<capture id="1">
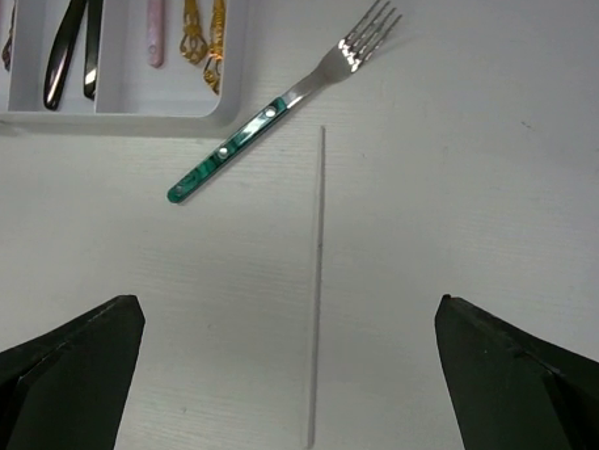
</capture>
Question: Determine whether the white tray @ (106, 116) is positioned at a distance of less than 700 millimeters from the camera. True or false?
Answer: true

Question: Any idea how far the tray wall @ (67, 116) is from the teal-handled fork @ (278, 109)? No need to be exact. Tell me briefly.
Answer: I get 162 millimeters.

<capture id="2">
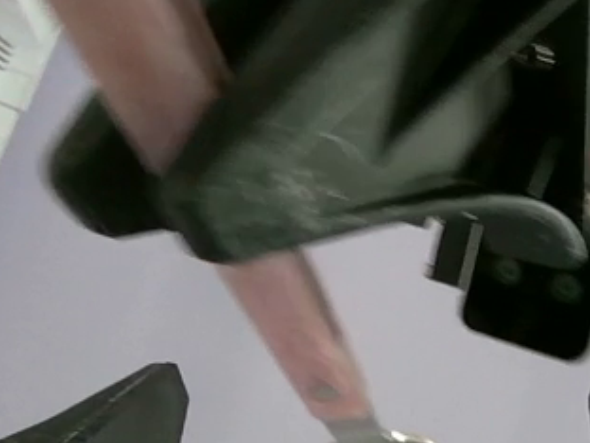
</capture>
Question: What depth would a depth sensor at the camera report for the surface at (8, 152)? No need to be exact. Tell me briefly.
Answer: 651 millimeters from the camera.

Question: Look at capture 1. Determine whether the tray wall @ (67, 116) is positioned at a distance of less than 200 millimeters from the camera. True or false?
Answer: false

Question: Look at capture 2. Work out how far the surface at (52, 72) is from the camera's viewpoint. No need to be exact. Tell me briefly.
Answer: 669 millimeters, roughly.

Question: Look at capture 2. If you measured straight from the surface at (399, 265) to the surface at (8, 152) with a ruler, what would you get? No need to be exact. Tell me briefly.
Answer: Around 345 millimeters.

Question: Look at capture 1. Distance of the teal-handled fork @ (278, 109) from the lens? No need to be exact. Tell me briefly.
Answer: Its depth is about 378 millimeters.

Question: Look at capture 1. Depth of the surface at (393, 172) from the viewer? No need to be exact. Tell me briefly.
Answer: About 365 millimeters from the camera.

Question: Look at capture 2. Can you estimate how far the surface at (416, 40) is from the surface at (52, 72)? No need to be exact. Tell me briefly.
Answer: Around 611 millimeters, point to point.

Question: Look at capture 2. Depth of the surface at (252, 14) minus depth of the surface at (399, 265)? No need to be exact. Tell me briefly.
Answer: Something like -559 millimeters.

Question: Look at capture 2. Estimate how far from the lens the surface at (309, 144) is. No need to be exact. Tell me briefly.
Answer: About 92 millimeters.

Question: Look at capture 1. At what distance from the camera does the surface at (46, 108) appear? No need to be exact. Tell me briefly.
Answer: Roughly 421 millimeters.

